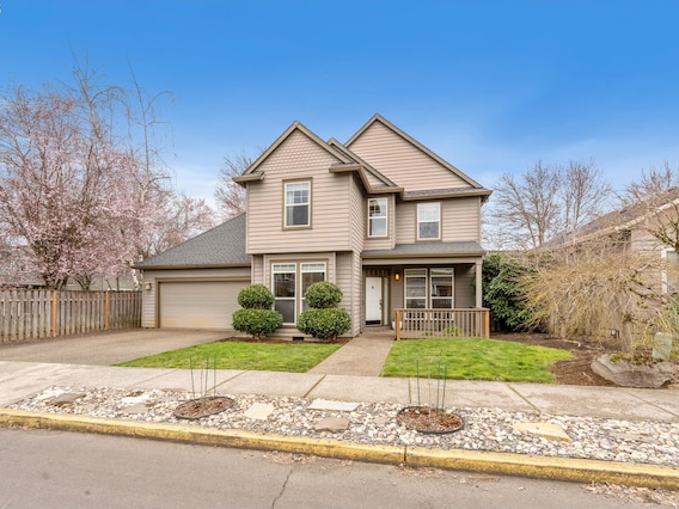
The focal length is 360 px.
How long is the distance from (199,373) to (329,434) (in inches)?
140

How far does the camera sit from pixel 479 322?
1082 centimetres

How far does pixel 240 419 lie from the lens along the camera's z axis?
425cm

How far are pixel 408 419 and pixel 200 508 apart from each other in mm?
2417

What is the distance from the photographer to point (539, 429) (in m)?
3.98

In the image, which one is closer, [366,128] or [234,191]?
[366,128]

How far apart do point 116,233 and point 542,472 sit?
49.5 ft

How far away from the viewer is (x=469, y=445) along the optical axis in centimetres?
363

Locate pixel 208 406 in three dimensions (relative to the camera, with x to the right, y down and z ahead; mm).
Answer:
(-1717, 1994, 4636)

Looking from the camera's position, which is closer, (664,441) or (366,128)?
(664,441)

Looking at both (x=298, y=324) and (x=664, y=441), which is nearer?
(x=664, y=441)

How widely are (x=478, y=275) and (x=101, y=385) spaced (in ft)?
33.3

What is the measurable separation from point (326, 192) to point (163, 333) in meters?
7.53

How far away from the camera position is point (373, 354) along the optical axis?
28.0ft

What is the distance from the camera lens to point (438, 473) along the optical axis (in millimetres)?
3313

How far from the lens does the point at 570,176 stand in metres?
23.2

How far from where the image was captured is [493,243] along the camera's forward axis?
25758mm

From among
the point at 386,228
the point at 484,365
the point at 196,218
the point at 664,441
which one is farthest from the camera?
the point at 196,218

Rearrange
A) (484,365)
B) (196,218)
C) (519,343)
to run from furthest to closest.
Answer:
1. (196,218)
2. (519,343)
3. (484,365)

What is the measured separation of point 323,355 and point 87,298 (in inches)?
390

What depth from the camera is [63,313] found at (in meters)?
11.7

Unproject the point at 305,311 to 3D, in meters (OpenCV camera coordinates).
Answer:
(-1.05, 1.73, 10.86)

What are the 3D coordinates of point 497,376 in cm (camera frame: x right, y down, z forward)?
(271, 210, 624)
